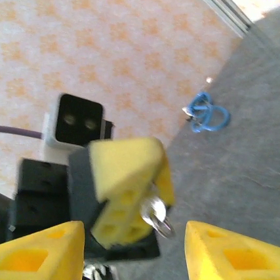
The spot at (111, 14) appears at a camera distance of 0.68 m.
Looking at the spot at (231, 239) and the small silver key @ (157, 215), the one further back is the small silver key @ (157, 215).
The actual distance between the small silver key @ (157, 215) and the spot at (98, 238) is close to 0.03 m.
